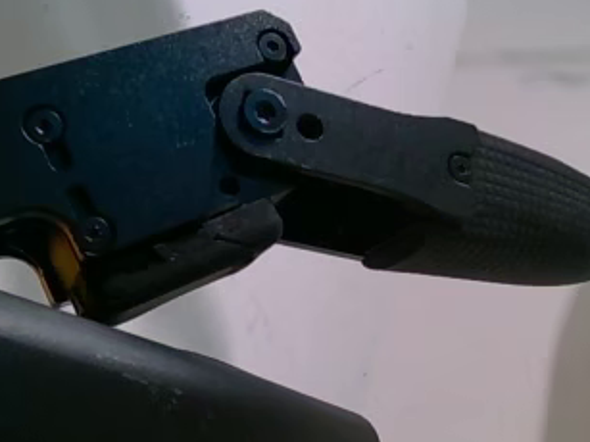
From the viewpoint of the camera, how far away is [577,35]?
122.6 centimetres

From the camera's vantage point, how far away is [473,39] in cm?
130.9

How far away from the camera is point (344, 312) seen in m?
0.627

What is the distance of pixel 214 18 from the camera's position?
405 mm

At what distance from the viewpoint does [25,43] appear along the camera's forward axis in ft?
0.922

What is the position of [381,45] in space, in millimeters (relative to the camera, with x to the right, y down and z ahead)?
(74, -149, 644)

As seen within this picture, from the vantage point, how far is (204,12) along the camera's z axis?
396 millimetres

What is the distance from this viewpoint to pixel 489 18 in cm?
133.6

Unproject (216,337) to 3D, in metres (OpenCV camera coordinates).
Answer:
(-0.045, 0.067, 0.434)

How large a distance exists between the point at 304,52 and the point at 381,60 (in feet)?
0.499

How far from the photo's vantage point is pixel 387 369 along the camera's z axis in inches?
29.61

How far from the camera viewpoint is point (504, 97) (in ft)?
3.896

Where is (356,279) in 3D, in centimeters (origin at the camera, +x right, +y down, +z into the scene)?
(5.3, 5.0, 64.9)
